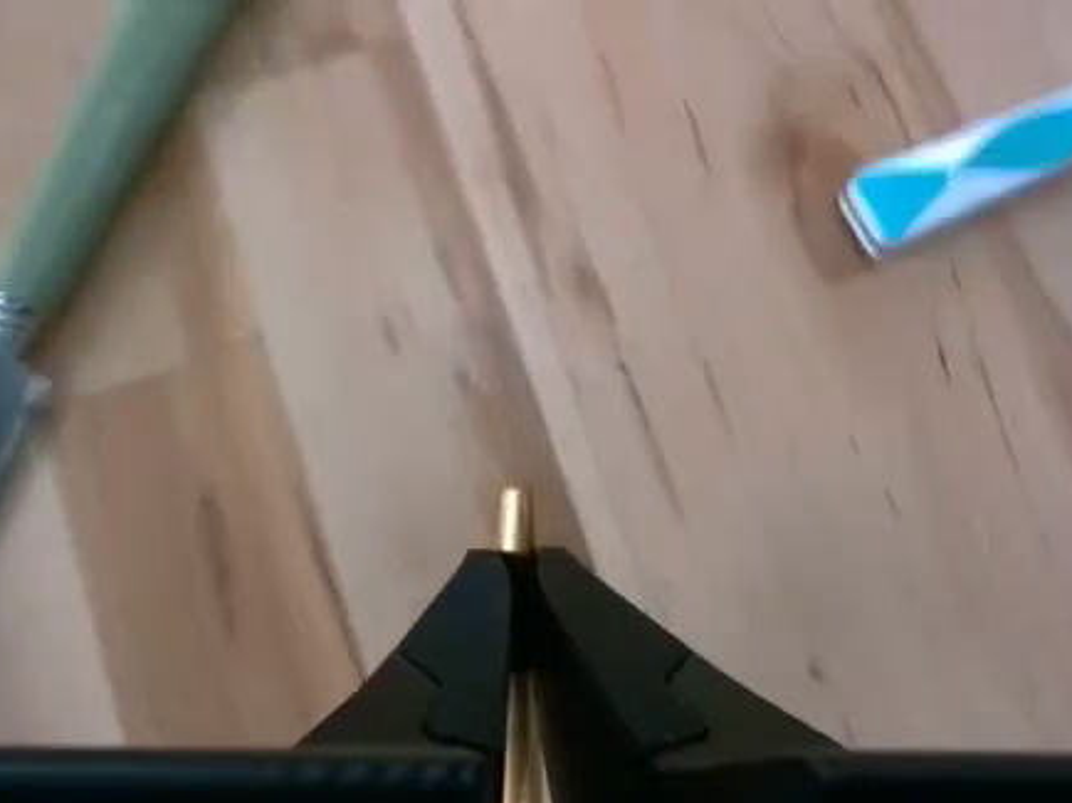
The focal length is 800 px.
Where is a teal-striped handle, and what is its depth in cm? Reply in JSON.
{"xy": [922, 189], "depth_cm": 13.4}
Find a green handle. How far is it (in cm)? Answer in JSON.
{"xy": [159, 45], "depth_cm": 14.4}
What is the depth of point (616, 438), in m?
0.138
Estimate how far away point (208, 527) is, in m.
0.138
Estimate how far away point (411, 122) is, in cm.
14.6
